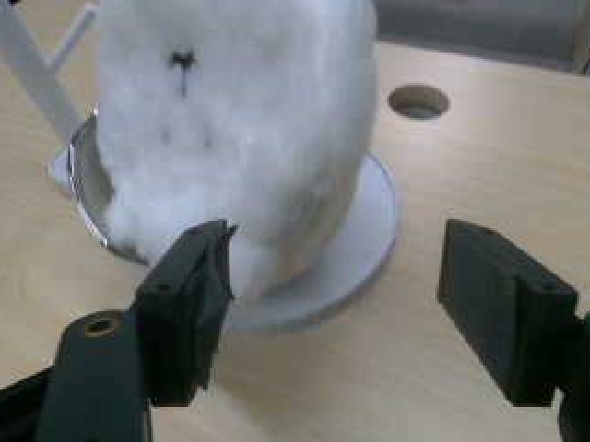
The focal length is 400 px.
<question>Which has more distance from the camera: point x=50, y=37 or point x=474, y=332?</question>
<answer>point x=50, y=37</answer>
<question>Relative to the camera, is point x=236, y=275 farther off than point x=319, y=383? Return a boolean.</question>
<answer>False</answer>
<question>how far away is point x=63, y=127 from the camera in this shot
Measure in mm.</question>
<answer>269</answer>
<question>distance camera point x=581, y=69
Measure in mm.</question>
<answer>1359</answer>
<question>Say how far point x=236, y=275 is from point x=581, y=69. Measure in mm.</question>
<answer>1680</answer>
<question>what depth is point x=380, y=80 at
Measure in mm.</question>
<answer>355</answer>
